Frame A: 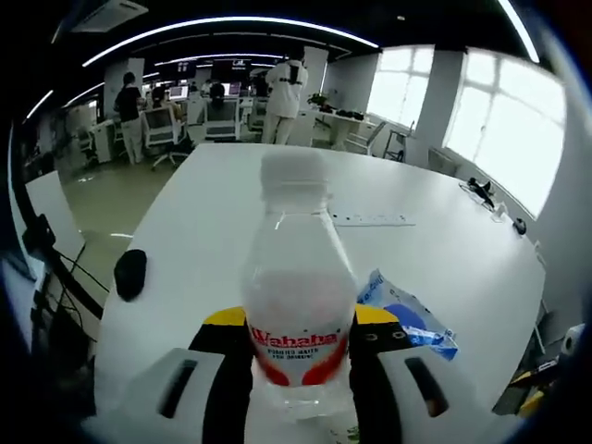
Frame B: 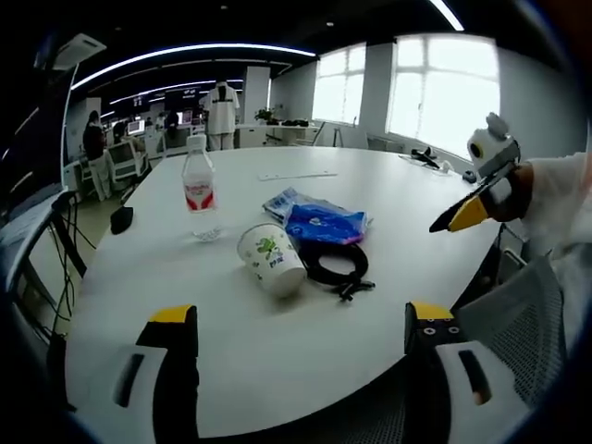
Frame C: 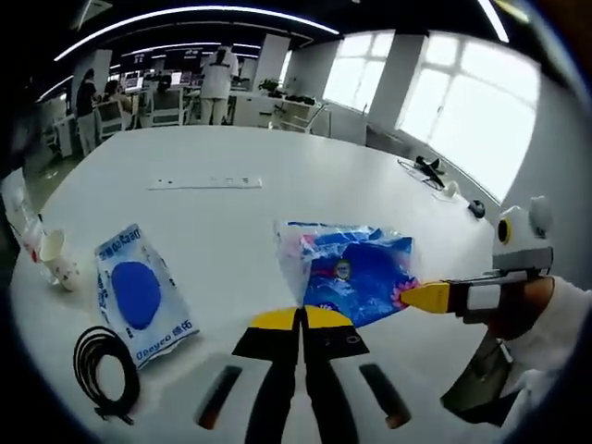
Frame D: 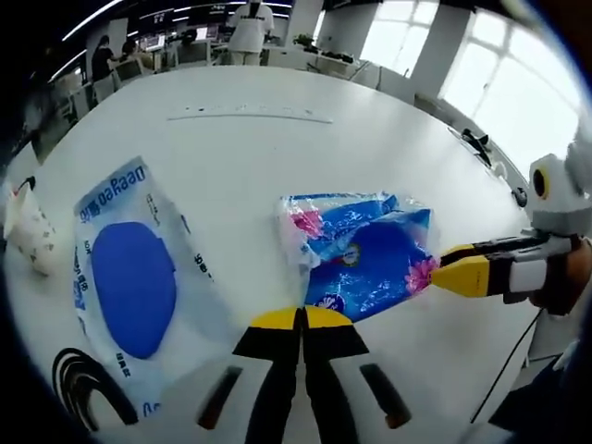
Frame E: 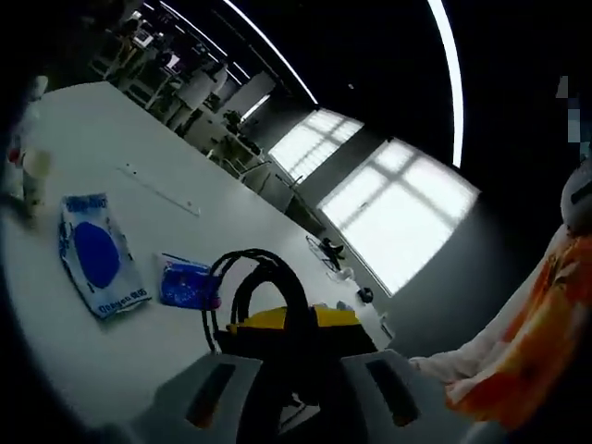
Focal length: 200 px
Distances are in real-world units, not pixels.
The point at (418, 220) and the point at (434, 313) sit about 114.6 centimetres from each other.
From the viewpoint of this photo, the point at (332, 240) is 263.3 centimetres away.
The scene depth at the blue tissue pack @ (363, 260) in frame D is 14.7 centimetres.
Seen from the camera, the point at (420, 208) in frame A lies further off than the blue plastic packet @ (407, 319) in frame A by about 35.5 centimetres.
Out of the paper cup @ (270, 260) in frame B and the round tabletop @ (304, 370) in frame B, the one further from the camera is the paper cup.
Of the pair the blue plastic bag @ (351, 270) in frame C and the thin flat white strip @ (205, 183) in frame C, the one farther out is the thin flat white strip.
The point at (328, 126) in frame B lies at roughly 377.2 centimetres from the camera.
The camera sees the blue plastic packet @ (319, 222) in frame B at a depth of 33.7 centimetres.
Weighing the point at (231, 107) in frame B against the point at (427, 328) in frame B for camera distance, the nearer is the point at (427, 328) in frame B.
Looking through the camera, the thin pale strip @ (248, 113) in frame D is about 28.0 centimetres away.
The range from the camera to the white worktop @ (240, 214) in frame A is 43.1 centimetres.
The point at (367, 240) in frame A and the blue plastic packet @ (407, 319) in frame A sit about 20.6 centimetres from each other.
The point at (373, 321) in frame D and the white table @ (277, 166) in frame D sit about 17.6 centimetres from each other.
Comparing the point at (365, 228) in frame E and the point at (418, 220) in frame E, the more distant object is the point at (365, 228) in frame E.
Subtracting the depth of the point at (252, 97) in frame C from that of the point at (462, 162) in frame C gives -98.3 centimetres.
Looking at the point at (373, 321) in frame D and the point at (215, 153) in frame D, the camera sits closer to the point at (373, 321) in frame D.
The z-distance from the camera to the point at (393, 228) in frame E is 229.0 centimetres.
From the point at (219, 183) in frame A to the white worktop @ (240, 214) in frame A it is 16.6 centimetres.
